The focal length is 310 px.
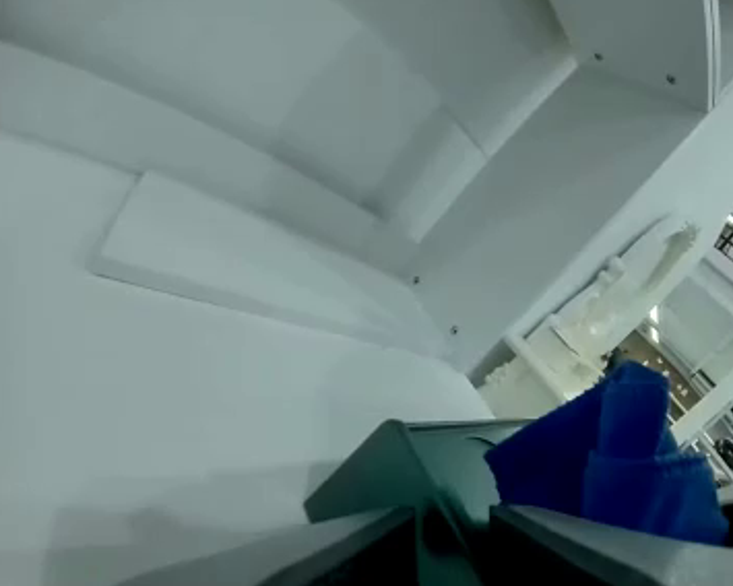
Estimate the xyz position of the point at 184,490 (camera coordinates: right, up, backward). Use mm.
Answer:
(-90, -85, -124)

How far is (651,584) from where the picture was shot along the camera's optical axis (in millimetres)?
23

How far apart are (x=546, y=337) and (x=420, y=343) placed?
72.8 cm

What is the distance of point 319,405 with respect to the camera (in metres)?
0.220

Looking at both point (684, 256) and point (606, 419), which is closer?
point (606, 419)

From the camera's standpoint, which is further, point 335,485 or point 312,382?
point 312,382

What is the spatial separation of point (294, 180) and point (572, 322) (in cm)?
96.0

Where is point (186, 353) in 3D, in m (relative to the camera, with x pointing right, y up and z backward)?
(-0.115, -0.034, -0.192)

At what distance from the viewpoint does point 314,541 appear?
0.062 metres

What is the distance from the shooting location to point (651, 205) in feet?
2.267

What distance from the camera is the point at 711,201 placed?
2.675ft

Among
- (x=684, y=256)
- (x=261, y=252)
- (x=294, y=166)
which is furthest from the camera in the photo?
(x=684, y=256)

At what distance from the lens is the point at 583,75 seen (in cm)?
39.2

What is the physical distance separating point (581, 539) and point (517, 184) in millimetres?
486

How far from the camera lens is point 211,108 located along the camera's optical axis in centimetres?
33.9

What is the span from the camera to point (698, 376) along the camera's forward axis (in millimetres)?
2785

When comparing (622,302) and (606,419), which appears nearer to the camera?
(606,419)

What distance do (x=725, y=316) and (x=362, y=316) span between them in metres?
4.008

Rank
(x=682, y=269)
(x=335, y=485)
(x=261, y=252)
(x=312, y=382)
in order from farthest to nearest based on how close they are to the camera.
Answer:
(x=682, y=269) → (x=261, y=252) → (x=312, y=382) → (x=335, y=485)

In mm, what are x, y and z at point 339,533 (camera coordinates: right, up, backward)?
(-10, -61, -67)

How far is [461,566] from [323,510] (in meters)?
0.081

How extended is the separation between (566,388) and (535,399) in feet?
0.449

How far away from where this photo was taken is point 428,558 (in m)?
0.086
